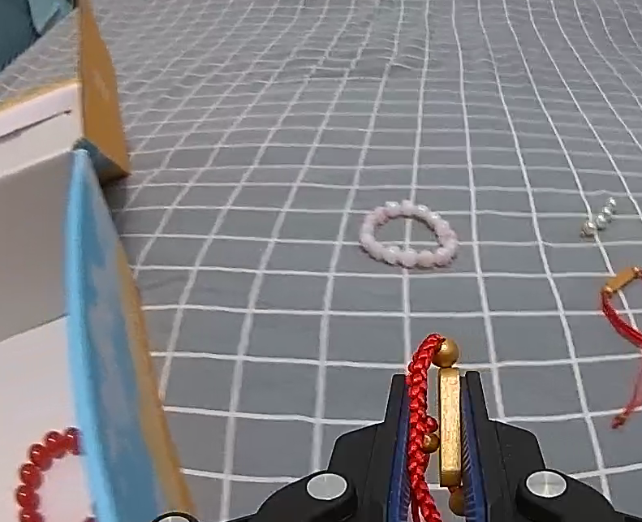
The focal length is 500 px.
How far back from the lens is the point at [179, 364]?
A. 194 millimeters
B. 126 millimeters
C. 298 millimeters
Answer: C
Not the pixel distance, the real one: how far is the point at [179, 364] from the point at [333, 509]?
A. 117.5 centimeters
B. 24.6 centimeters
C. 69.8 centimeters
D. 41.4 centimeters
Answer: B
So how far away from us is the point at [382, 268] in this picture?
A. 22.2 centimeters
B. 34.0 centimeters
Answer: B
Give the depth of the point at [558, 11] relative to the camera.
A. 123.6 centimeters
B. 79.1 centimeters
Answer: B
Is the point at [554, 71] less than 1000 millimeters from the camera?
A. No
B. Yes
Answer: B
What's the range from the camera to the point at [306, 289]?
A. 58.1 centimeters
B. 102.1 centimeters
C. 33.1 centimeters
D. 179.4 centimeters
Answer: C
